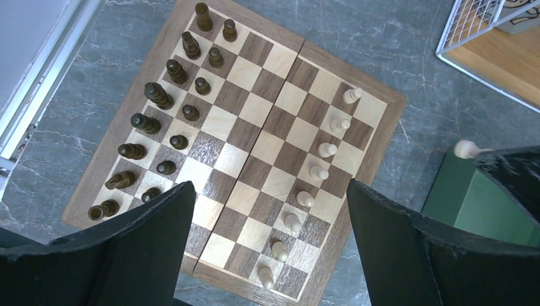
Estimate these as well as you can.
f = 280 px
Which vertical line of a 3x3 composition grid lies farther from the pale pawn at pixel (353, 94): right or left?
Left.
Suppose the image is mirrored so that its top and bottom trade places. Is the pale pawn then on the left or right side?
Right.
